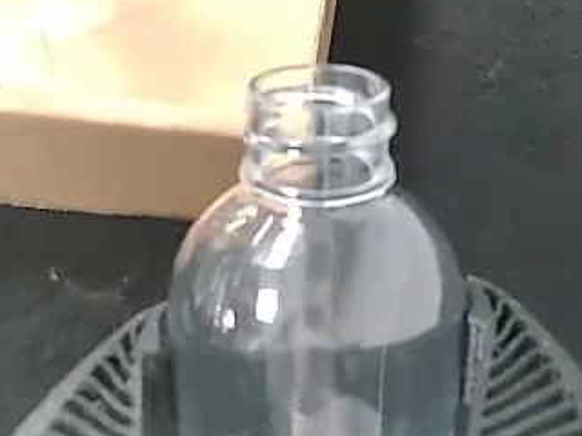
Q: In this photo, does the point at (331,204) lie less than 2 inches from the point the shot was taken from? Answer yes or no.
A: no
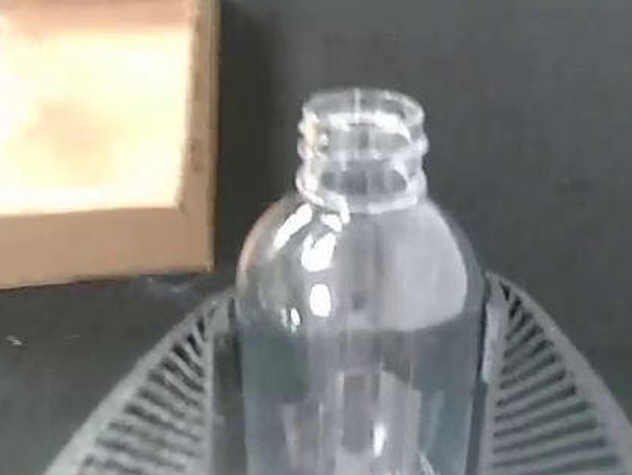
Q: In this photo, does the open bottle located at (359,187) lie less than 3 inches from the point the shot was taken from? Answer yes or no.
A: no
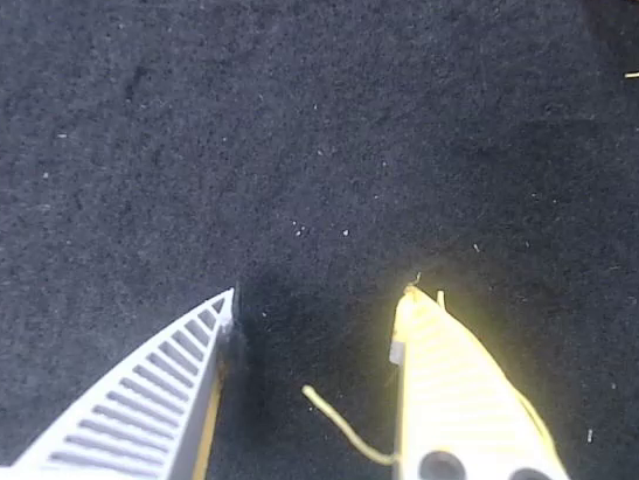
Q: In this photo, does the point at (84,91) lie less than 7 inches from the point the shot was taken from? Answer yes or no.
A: yes
